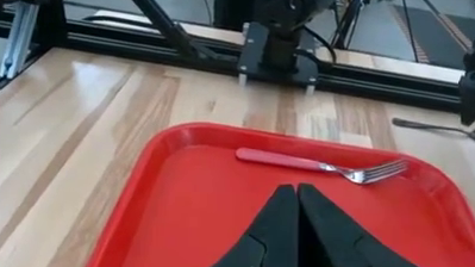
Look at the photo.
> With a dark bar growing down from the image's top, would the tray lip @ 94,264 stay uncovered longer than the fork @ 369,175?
yes
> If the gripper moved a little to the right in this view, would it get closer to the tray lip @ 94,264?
no
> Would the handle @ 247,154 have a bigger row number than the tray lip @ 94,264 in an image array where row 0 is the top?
no
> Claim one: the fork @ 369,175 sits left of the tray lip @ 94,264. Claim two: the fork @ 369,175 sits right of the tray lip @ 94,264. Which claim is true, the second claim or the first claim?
the second claim
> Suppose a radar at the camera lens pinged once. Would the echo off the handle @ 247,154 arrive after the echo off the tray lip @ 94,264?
yes
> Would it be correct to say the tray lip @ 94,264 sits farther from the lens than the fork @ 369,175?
no
